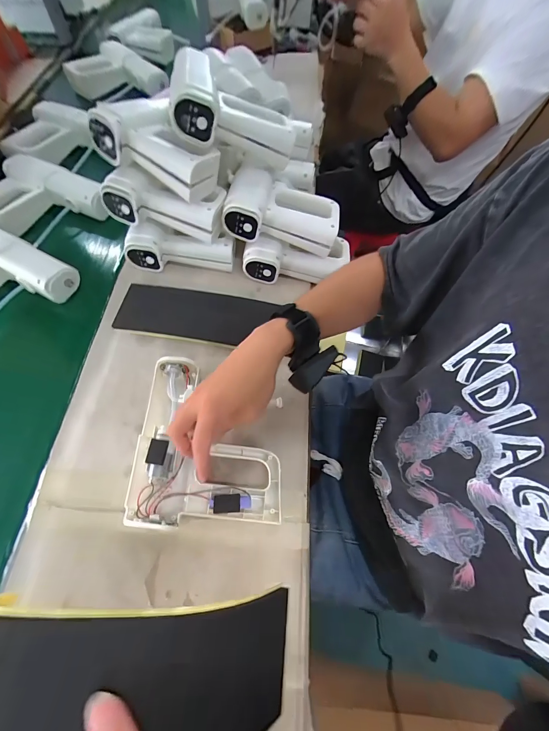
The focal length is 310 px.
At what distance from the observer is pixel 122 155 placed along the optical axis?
452 millimetres

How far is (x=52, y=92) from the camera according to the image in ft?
2.800

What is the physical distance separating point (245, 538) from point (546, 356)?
356mm

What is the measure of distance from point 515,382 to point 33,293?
0.678m

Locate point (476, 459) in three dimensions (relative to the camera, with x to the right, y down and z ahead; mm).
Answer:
(178, 83, 275)

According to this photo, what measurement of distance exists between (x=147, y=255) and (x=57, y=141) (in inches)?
17.72

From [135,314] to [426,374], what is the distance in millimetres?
435

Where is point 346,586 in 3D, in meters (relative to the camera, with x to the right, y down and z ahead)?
(0.114, 0.350, 0.493)

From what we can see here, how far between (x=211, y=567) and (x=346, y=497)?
0.249 meters

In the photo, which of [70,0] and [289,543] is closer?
[289,543]

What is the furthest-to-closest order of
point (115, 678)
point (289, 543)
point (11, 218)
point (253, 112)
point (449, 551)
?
point (11, 218), point (253, 112), point (289, 543), point (449, 551), point (115, 678)

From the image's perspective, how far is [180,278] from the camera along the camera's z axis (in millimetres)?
544

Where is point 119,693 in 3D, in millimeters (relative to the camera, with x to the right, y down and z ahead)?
(-95, 201, 190)

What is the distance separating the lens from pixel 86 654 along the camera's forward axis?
19.6 cm

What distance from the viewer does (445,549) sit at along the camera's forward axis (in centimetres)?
33.3

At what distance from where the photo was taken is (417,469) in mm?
347

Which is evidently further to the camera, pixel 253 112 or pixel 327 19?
pixel 327 19

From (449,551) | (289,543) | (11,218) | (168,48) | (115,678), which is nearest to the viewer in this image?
(115,678)

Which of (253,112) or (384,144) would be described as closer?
(253,112)

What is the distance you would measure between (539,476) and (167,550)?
378 mm

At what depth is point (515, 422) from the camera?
237 mm

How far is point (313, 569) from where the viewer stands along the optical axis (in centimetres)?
49.8

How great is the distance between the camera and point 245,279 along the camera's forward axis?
1.842 ft
